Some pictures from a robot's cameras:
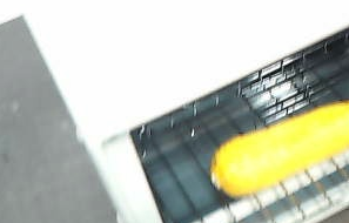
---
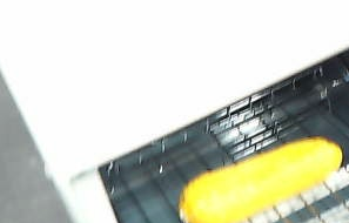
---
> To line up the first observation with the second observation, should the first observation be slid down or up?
Down.
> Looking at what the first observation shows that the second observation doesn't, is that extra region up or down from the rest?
Down.
